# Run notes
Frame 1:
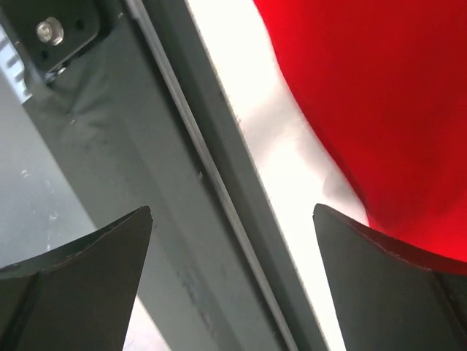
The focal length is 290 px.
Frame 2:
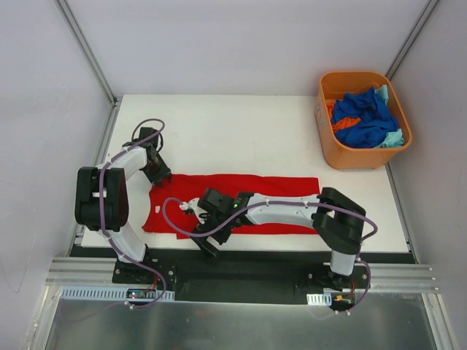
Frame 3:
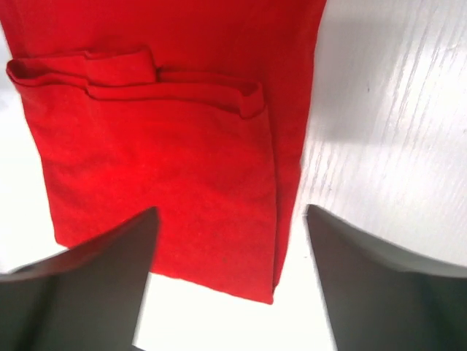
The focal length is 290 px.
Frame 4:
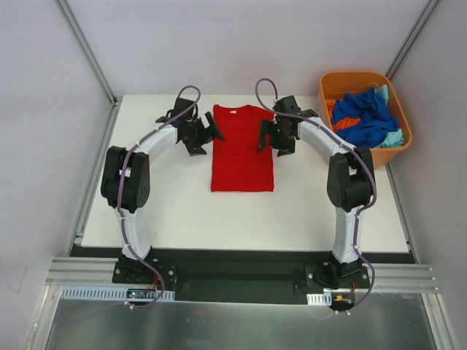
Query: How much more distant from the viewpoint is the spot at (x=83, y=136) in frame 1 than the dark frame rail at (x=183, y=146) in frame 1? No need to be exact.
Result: 3 cm
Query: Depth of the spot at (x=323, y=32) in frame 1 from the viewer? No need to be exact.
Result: 13 cm
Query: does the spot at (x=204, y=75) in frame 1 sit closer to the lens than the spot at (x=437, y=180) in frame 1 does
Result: no
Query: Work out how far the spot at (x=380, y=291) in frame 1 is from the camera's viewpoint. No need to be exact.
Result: 8 cm
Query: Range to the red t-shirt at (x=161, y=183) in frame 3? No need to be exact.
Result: 23 cm
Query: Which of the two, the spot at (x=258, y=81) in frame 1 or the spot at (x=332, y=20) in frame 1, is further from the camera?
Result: the spot at (x=258, y=81) in frame 1
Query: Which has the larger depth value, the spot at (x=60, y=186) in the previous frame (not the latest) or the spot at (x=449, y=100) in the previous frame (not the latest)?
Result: the spot at (x=60, y=186) in the previous frame (not the latest)
